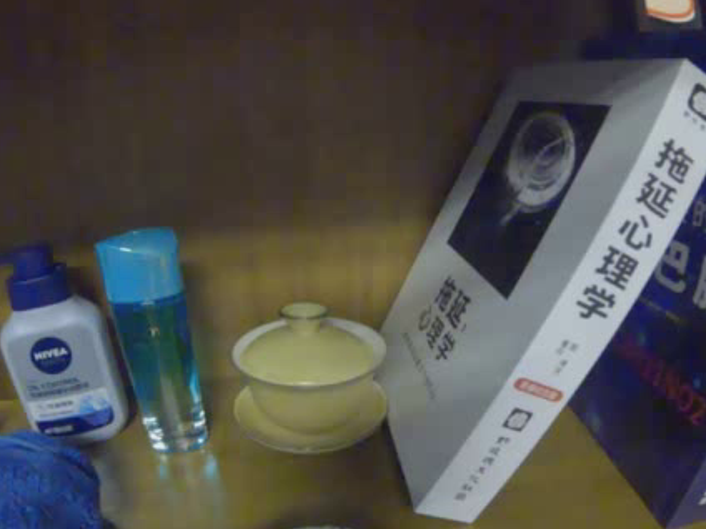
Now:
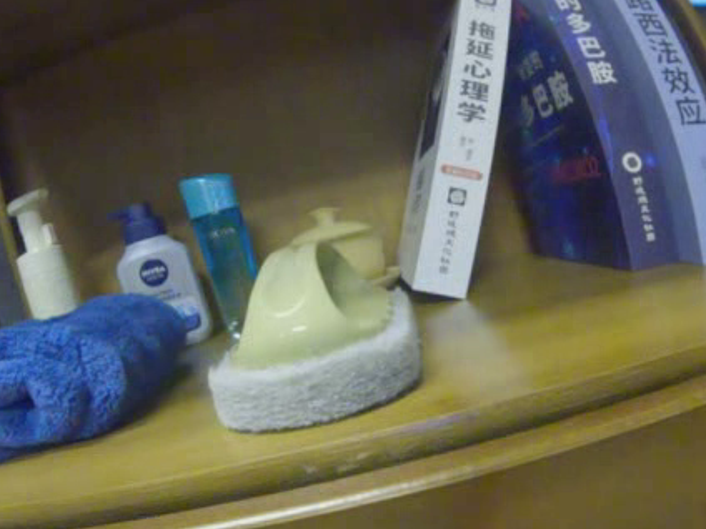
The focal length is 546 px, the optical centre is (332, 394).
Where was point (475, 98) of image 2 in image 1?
[611, 282]
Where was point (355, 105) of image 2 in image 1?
[377, 120]
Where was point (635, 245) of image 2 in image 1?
[685, 505]
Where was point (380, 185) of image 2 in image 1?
[376, 245]
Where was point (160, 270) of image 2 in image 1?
[60, 353]
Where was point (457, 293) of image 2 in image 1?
[465, 518]
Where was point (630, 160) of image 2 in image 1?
out of view
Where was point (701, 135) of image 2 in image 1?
out of view
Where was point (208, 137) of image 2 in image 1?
[148, 131]
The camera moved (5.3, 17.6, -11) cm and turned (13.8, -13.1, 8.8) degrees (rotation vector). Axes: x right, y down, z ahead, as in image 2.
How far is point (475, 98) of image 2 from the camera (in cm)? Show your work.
Same point in image 1: (611, 282)
Lens distortion: too large to triangulate
Depth ≈ 27.2 cm
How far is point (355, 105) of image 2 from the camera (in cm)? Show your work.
Same point in image 1: (377, 120)
Lens distortion: too large to triangulate
Depth ≈ 43.2 cm
